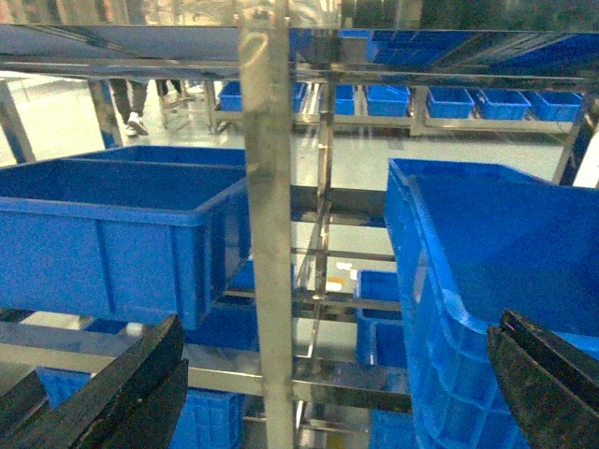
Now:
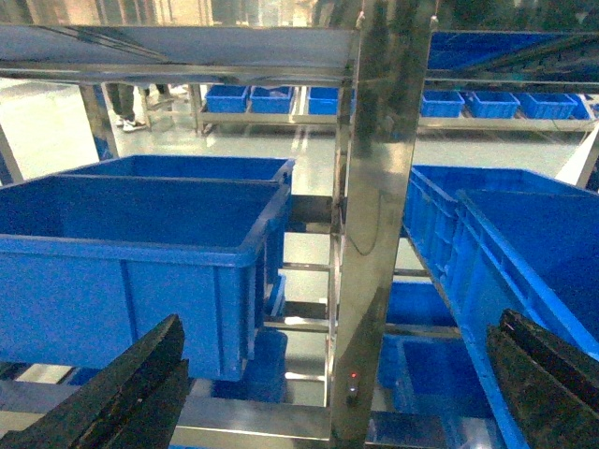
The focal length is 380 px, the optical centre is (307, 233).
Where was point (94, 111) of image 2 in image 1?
[101, 106]
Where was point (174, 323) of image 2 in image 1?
on the gripper
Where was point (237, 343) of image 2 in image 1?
[192, 294]
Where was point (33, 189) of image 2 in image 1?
[40, 169]
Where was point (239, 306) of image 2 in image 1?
[192, 261]
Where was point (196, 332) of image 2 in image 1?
[158, 284]
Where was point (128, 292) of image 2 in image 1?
[102, 247]
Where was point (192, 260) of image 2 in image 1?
[151, 219]
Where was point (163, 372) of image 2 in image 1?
on the gripper
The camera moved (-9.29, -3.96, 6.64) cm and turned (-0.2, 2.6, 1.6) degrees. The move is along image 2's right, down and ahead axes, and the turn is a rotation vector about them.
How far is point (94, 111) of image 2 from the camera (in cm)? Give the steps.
Same point in image 1: (101, 106)
Lens distortion: small
Corrected for the turn = (101, 106) rotated by (0.2, -2.6, -1.6) degrees = (74, 107)
Parallax in x = 74 - 94 = -20 px
Pixels from centre = 74 - 307 = -233 px
Depth = (focal length × move right - pixels from centre × move ahead) / parallax = (380 × (-9.29) - (-233) × 6.64) / (-20) = (-3530.2 - (-1547.12)) / (-20) = -1983.08 / (-20) = 99.2 cm
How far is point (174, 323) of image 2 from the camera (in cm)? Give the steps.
Same point in image 1: it moves with the camera, so can't triangulate
Depth ≈ 9.5 cm
